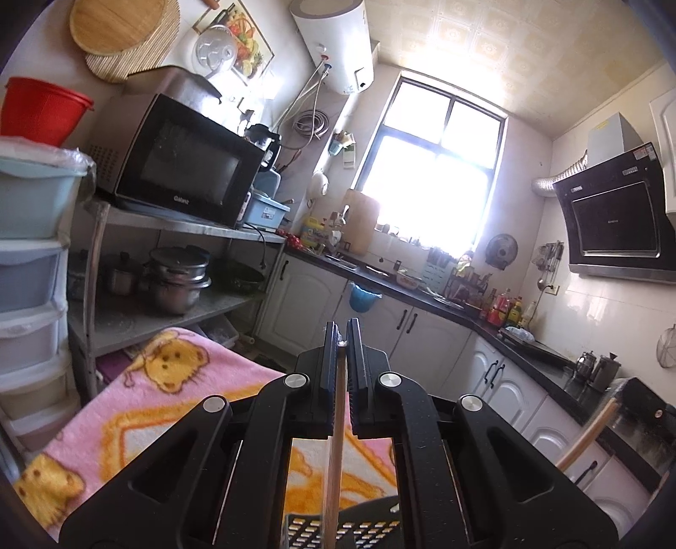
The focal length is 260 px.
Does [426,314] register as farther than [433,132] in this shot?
No

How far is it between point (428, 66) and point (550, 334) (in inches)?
93.72

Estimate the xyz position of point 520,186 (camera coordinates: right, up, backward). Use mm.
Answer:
(1611, 728, -1799)

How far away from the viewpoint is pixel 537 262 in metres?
1.656

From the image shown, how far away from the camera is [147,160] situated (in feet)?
1.438

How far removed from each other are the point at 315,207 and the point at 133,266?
1.486 m

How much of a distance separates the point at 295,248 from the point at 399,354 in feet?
2.881

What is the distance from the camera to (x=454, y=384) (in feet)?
4.298

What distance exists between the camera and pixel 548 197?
1691mm

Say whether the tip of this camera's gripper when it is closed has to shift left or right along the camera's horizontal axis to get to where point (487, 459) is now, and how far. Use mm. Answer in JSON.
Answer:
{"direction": "right", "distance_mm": 37}

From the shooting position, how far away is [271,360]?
1558mm

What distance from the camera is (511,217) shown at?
1.816 metres

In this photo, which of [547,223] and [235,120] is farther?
[547,223]

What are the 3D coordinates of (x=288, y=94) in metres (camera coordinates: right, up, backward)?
(-0.322, 1.161, -1.431)

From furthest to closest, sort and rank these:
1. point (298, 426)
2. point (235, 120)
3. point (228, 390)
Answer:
point (235, 120) → point (228, 390) → point (298, 426)

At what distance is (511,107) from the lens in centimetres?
166.7

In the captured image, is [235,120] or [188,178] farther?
[235,120]

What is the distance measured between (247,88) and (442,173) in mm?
1677

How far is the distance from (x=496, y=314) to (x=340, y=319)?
107.3 cm

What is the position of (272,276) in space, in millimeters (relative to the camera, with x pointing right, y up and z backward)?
(-381, -40, -1511)

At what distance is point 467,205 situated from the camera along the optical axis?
6.511 feet

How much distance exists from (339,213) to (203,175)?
118.3 centimetres

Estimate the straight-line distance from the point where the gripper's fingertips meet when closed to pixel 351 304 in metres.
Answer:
1.312

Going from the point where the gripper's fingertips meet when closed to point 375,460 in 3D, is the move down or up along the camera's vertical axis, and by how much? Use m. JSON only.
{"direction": "down", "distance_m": 0.290}

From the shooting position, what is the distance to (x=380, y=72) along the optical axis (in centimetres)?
193.1

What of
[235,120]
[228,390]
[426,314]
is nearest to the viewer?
[228,390]

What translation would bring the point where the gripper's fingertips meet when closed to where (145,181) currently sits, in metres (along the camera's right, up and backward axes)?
(-0.441, 0.237, -0.327)
